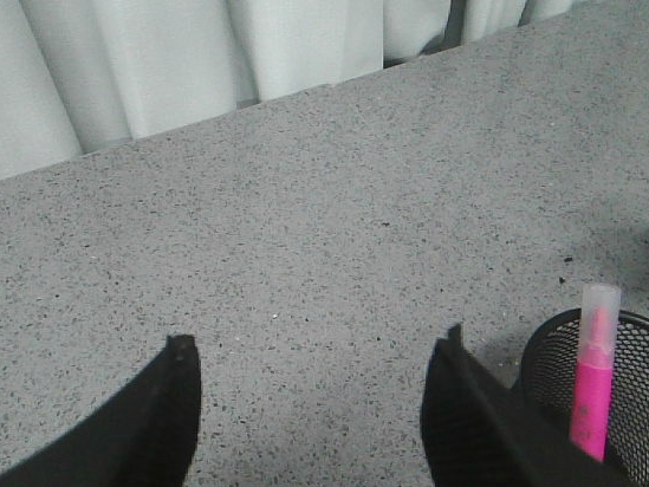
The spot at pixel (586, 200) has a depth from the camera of 45 cm.
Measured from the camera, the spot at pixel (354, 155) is 47 cm away.
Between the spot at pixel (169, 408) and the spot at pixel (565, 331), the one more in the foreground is the spot at pixel (169, 408).
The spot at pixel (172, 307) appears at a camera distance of 37 cm.
